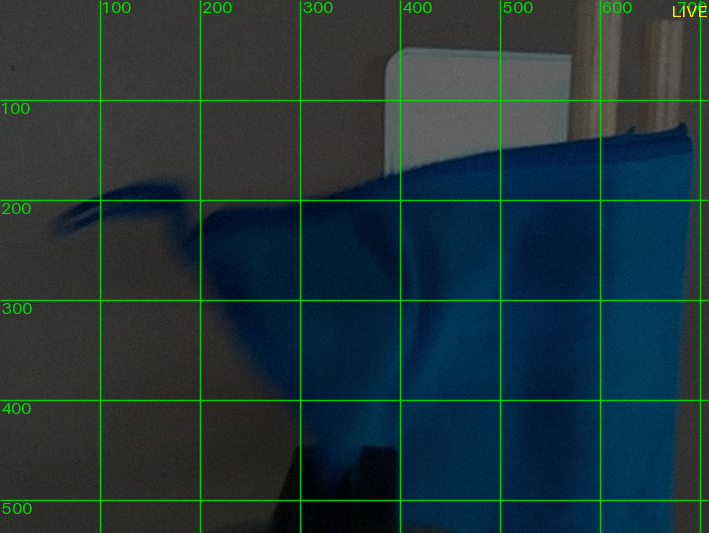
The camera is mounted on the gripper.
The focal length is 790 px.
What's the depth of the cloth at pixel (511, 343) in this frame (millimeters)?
about 182 millimetres
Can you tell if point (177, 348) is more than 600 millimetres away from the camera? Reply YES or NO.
NO
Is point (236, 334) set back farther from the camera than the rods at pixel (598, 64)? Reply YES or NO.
NO
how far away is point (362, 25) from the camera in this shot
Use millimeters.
about 356 millimetres
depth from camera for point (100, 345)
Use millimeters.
about 349 millimetres
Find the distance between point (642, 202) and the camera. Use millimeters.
about 182 millimetres
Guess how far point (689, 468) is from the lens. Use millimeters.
about 413 millimetres
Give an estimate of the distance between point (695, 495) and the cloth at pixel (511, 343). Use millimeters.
about 294 millimetres
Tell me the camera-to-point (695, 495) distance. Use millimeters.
about 415 millimetres
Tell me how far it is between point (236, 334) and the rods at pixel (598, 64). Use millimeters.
about 143 millimetres
